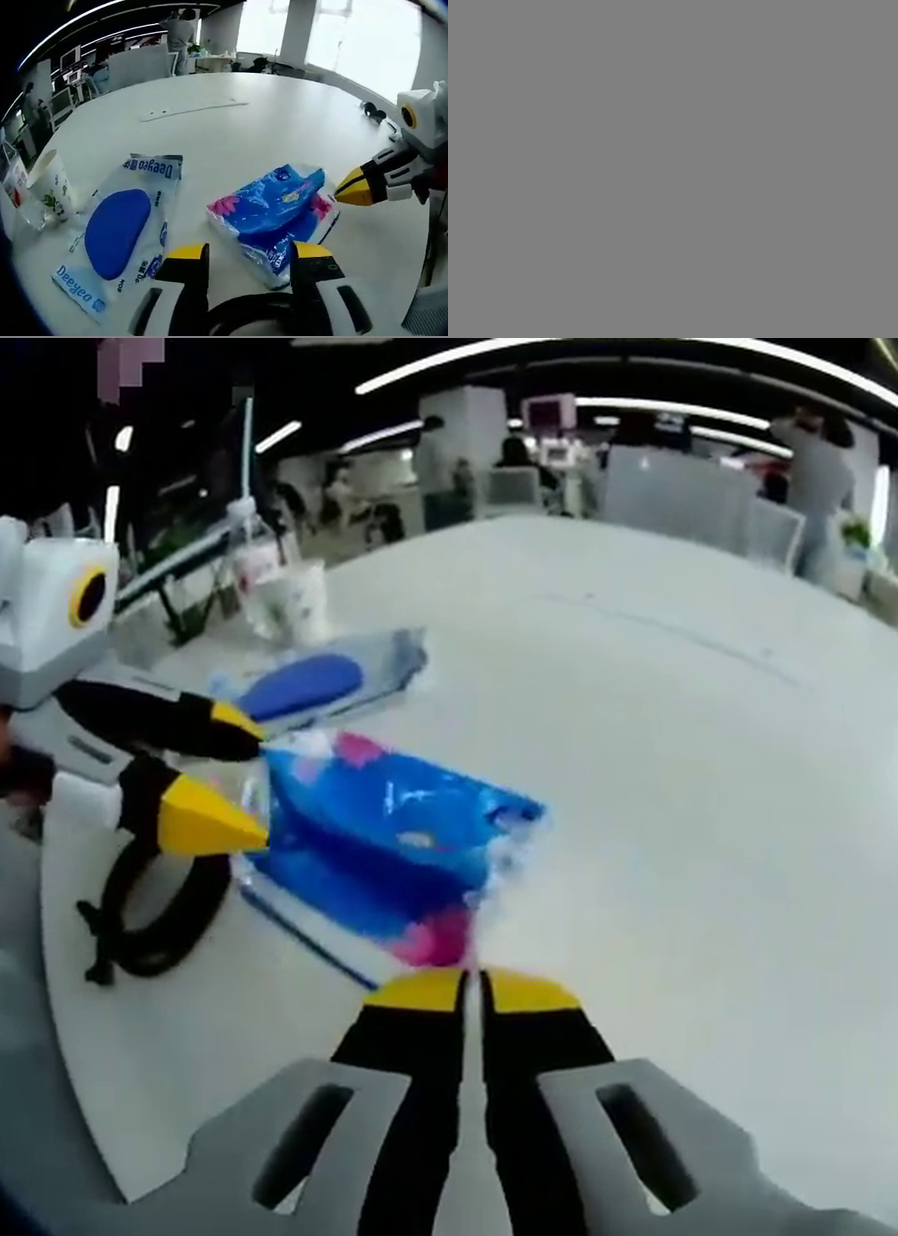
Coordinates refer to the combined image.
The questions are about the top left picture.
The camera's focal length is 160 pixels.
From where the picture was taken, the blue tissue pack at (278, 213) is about 14.0cm away.
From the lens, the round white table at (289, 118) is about 38.0cm away.
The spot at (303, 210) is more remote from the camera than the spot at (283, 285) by 3.4cm.
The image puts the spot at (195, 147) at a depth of 26.2cm.
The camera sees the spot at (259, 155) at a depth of 25.3cm.
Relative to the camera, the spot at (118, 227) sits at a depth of 13.7cm.
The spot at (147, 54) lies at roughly 82.6cm from the camera.
